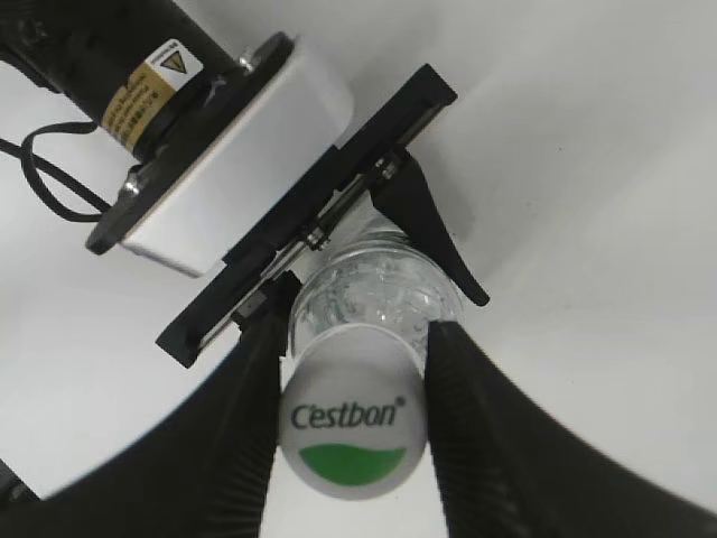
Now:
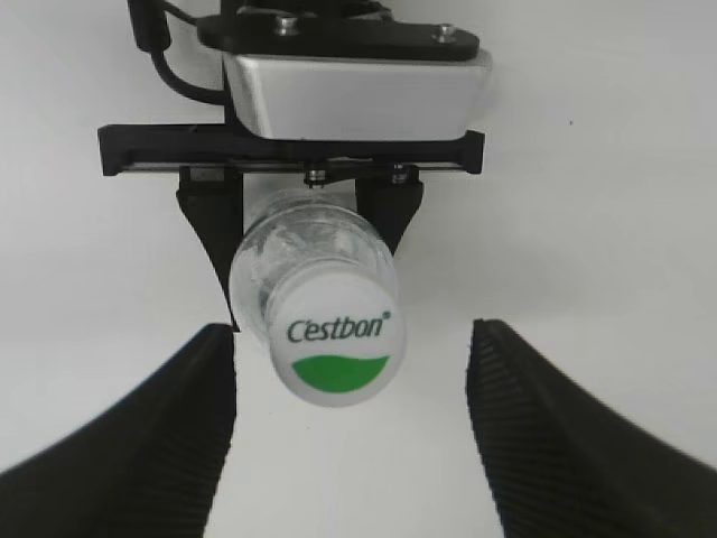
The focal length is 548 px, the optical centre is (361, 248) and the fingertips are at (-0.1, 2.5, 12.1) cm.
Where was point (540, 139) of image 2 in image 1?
out of view
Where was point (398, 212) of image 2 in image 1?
[415, 199]
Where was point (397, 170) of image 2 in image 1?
[381, 167]
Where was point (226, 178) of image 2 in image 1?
[268, 294]
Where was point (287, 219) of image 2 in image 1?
[304, 302]
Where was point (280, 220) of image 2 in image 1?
[301, 307]
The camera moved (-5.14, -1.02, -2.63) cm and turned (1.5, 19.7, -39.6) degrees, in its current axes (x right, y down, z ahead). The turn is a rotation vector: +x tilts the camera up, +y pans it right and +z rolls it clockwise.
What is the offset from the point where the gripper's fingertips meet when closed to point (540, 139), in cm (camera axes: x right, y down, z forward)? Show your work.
Same point in image 1: out of view, so can't triangulate
Depth: about 33.8 cm
Right of the camera = (x - centre x) * depth / focal length = (540 - 361) * 33.8 / 548 = 11.0 cm
Down from the camera = (y - centre y) * depth / focal length = (139 - 248) * 33.8 / 548 = -6.7 cm
From the fingertips = (right, down, depth) - fingertips = (11.0, -6.7, 33.8) - (-0.1, 2.5, 12.1) = (11.1, -9.2, 21.7) cm
Would the fingertips close on that exact spot? no
